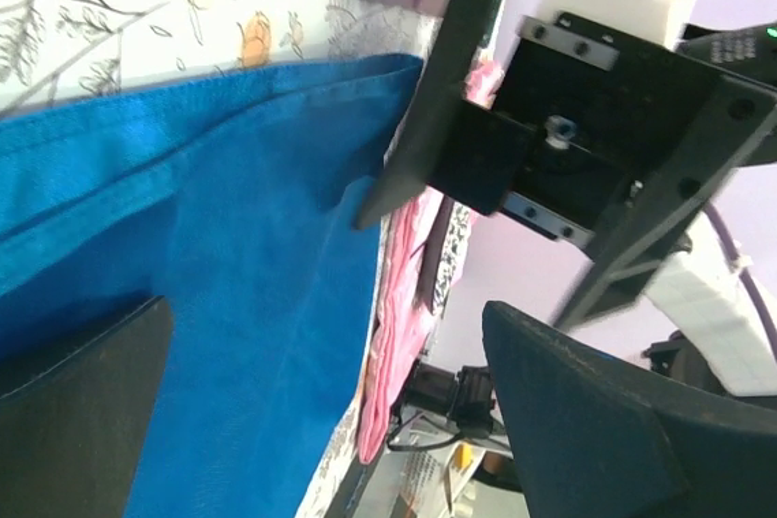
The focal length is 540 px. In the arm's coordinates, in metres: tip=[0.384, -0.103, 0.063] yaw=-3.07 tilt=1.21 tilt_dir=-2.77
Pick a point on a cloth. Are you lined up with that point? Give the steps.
Cloth: pixel (210, 193)
Spot straight below the gripper: (191, 273)
Error right in the image: about 0.014 m
Error up in the image: about 0.022 m
Image right, in the arm's axes = (cos(yaw), sin(yaw)) = (cos(-3.07), sin(-3.07)) = (-0.997, -0.072)
Image up, in the arm's axes = (-sin(yaw), cos(yaw)) = (0.072, -0.997)
Move = error right * image right + error up * image up = 0.014 * (-0.997, -0.072) + 0.022 * (0.072, -0.997) = (-0.012, -0.023) m
Target = tip + move = (0.384, -0.103) + (-0.012, -0.023) = (0.372, -0.126) m
Distance to move = sqrt((-0.012)^2 + (-0.023)^2) = 0.026 m
Lined up (within 0.02 m)? 0.026 >= 0.02, so no
